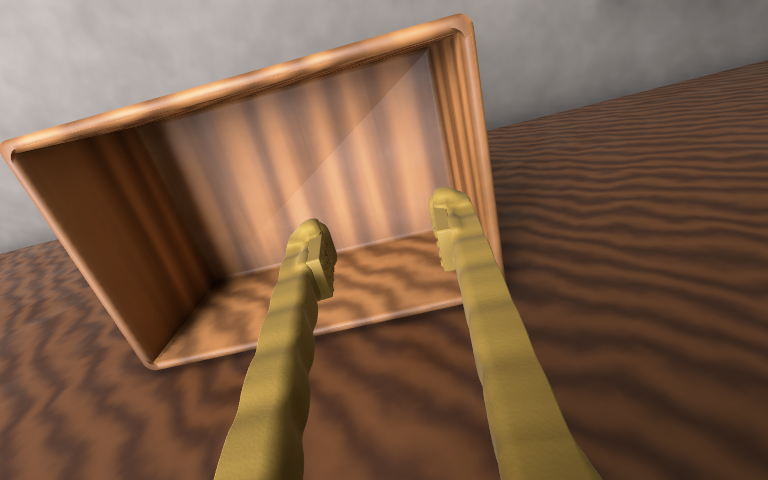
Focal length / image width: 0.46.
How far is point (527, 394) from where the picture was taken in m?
0.07

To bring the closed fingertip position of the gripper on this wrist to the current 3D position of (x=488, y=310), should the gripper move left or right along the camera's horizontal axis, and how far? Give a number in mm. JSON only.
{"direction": "right", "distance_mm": 27}

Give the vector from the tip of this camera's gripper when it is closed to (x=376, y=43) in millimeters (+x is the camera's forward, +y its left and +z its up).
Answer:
(20, 3, 99)

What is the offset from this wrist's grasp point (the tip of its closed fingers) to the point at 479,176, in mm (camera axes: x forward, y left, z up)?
(53, -60, 34)

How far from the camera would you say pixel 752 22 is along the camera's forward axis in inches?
28.45

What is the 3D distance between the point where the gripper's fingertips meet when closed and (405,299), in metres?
0.11

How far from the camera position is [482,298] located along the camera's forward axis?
0.315 feet

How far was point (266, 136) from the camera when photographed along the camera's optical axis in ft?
1.08

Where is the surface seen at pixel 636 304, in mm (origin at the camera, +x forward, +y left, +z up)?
(227, -157, -40)

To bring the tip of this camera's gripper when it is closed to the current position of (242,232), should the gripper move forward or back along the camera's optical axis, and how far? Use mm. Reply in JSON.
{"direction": "forward", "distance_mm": 194}

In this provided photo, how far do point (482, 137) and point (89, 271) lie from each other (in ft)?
0.89

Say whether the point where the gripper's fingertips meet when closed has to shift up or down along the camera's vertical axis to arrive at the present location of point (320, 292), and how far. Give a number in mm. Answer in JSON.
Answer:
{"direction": "down", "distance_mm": 25}

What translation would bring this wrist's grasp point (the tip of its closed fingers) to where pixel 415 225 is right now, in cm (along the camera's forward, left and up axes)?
(19.5, -3.3, 1.0)

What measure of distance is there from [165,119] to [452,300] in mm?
288

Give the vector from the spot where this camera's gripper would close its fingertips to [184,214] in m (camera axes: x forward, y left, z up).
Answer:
(0.185, 0.194, 0.020)

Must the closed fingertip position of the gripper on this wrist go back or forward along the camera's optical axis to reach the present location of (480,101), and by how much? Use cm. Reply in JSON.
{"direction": "forward", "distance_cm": 3.3}

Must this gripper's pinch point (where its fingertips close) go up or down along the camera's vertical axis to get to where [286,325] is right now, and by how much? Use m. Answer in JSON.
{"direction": "down", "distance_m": 0.029}

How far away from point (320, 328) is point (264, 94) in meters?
0.20

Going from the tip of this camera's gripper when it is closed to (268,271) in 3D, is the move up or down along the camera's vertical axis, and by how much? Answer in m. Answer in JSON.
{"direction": "down", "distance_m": 0.037}

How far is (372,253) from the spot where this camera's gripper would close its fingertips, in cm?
18.7
